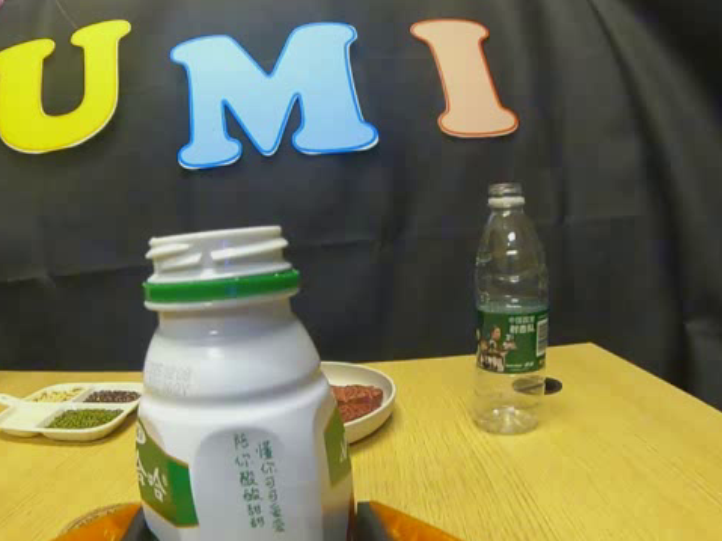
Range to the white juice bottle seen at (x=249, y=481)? about 9.8 cm
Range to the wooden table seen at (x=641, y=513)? about 22.5 cm
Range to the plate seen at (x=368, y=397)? about 45.3 cm
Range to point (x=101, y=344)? about 84.5 cm
